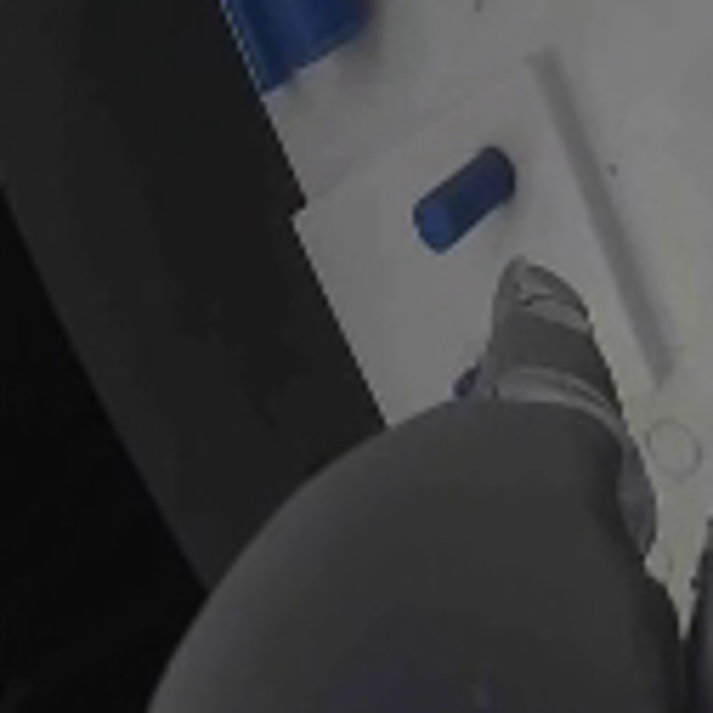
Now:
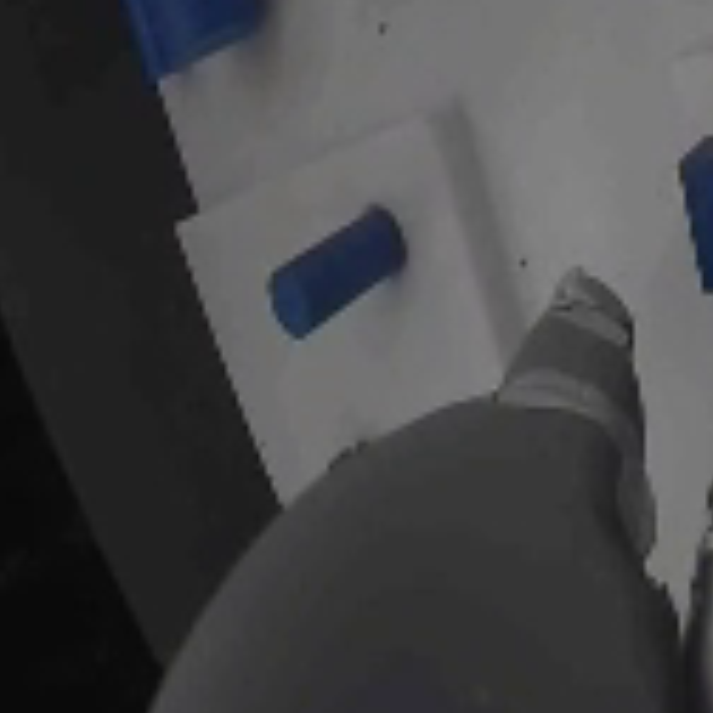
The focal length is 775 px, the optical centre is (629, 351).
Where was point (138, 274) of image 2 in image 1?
[243, 282]
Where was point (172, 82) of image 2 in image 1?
[278, 94]
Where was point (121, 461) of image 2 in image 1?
[225, 475]
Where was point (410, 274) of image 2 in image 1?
[520, 194]
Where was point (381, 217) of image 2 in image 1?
[492, 154]
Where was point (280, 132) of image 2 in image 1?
[388, 112]
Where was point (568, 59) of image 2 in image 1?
out of view
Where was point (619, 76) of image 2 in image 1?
[680, 1]
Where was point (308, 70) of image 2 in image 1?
[412, 53]
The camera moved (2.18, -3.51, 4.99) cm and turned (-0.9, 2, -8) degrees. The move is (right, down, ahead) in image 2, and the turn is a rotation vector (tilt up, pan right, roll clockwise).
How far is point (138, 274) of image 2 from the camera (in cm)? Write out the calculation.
Match in image 1: (243, 282)
Lens distortion: too large to triangulate
Depth ≈ 32.7 cm
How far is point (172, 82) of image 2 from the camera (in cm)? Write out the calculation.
Match in image 1: (278, 94)
Lens distortion: too large to triangulate
Depth ≈ 25.6 cm
